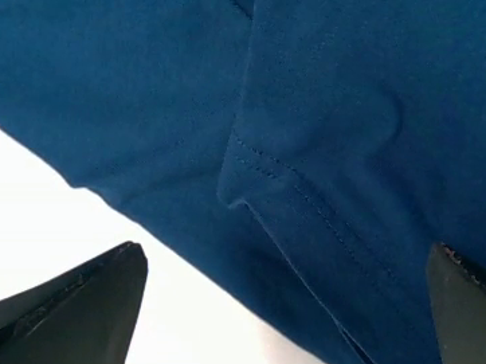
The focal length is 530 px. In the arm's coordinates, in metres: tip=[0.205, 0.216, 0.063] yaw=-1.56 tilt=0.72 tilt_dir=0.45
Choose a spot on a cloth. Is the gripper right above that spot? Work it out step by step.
Cloth: at (482, 62)
Going straight down, the gripper lands at: (328, 221)
Offset right in the image ≈ 0.048 m
Offset up in the image ≈ 0.053 m
Image right, in the arm's axes = (cos(yaw), sin(yaw)) = (cos(-1.56), sin(-1.56)) = (0.011, -1.000)
Image up, in the arm's axes = (-sin(yaw), cos(yaw)) = (1.000, 0.011)
Move = offset right * image right + offset up * image up = 0.048 * (0.011, -1.000) + 0.053 * (1.000, 0.011) = (0.054, -0.047) m
Target = tip + move = (0.205, 0.216) + (0.054, -0.047) = (0.259, 0.169) m
Length of the move = sqrt(0.054^2 + (-0.047)^2) = 0.072 m
Lined up (within 0.02 m)? 0.072 >= 0.02, so no
